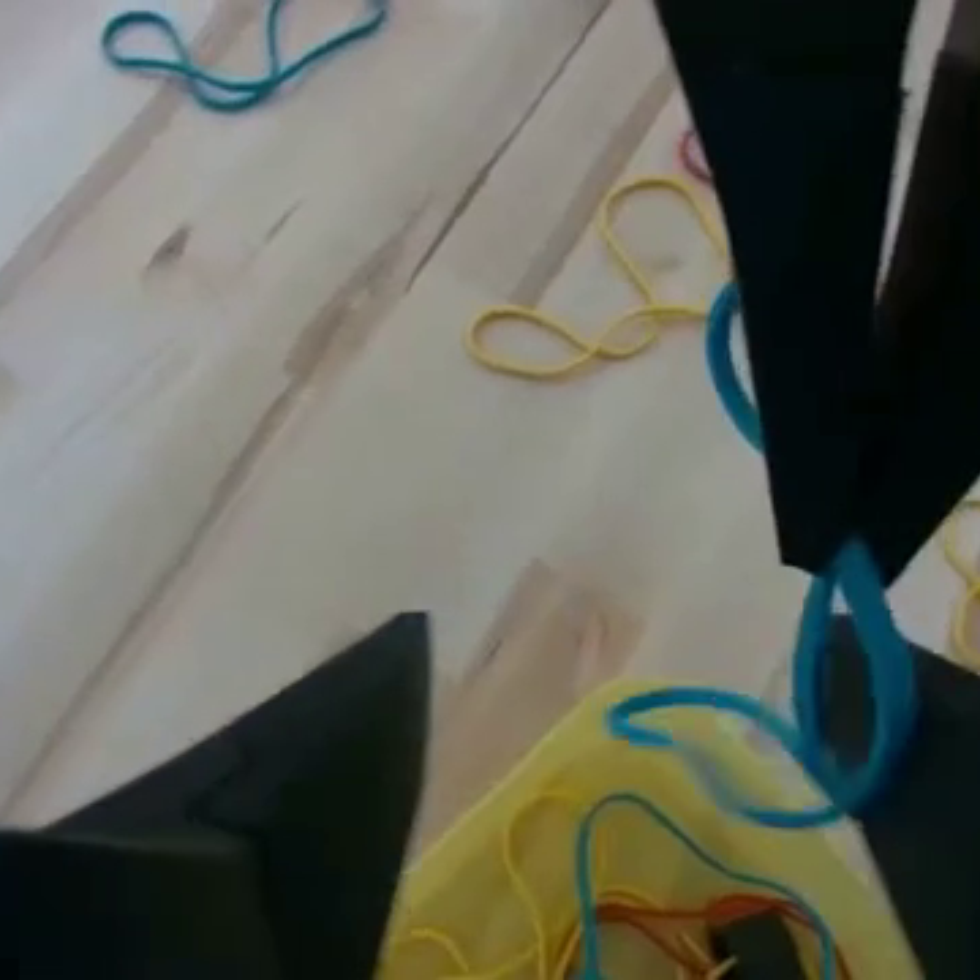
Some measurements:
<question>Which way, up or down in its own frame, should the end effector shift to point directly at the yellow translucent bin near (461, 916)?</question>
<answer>You'd move down.</answer>
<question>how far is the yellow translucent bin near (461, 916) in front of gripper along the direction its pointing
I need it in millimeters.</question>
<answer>Looks like 105 millimeters.</answer>
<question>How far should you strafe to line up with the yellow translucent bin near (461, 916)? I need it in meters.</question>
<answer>Best guess: 0.036 meters to the left.</answer>
